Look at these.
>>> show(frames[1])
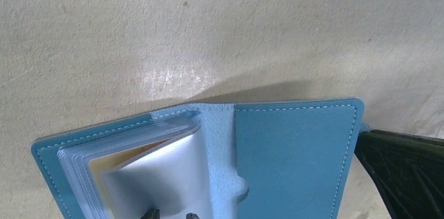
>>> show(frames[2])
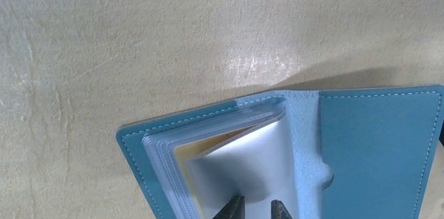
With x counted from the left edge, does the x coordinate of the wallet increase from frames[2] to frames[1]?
No.
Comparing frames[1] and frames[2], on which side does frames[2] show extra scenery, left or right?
Left.
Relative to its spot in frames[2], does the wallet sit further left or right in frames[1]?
Left.
